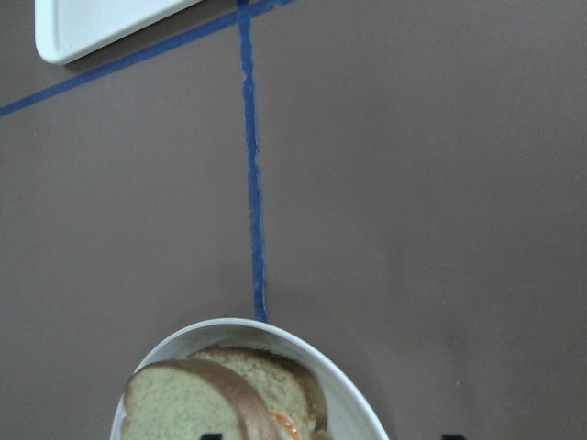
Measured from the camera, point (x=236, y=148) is 29.5 centimetres away.
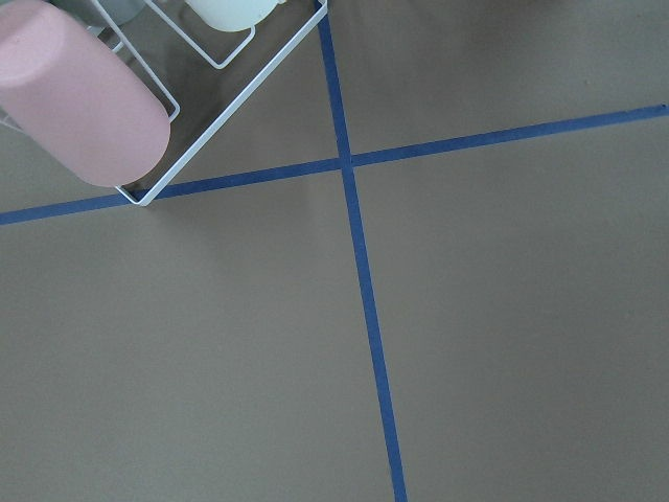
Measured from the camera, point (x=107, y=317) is 39.9 centimetres away.
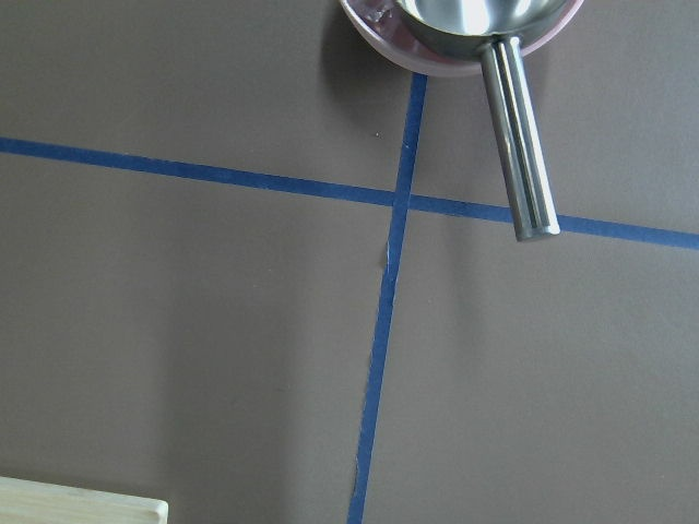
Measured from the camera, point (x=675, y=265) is 34.4 centimetres away.
